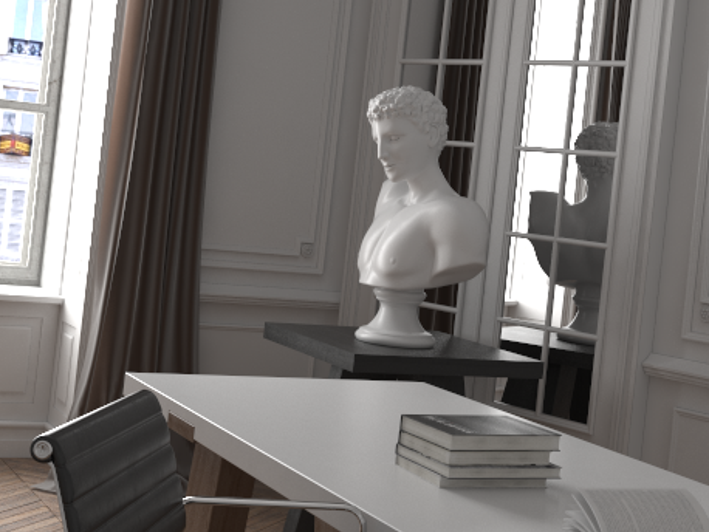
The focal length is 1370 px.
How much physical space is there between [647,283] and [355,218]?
154cm

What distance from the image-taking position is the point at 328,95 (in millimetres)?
5929

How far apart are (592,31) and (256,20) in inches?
58.8

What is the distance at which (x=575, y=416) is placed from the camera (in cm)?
504

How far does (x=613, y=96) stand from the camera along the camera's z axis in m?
4.95

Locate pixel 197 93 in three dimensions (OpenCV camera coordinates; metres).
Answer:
(-0.65, -0.71, 5.58)

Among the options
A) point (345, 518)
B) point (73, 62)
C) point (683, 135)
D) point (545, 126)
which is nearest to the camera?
point (345, 518)

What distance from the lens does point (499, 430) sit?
106 inches

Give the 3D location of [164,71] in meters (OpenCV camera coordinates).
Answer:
(-0.77, -0.79, 5.51)

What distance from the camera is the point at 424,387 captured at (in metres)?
3.91

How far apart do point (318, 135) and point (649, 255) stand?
1.73 meters

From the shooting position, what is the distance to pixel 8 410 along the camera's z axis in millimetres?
5813

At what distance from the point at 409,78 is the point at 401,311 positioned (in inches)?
51.0

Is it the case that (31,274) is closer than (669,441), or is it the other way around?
(669,441)

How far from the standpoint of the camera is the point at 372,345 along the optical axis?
188 inches

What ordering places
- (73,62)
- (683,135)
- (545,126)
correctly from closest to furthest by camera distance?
(683,135)
(545,126)
(73,62)

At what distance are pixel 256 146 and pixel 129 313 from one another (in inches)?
36.1

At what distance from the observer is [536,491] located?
2.69 m

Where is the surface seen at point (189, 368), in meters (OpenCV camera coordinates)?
(-0.67, 0.42, 5.62)

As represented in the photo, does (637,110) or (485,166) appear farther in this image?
(485,166)

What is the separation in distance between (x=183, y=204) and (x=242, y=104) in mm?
517

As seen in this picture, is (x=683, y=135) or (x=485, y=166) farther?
(x=485, y=166)

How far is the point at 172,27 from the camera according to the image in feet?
18.1
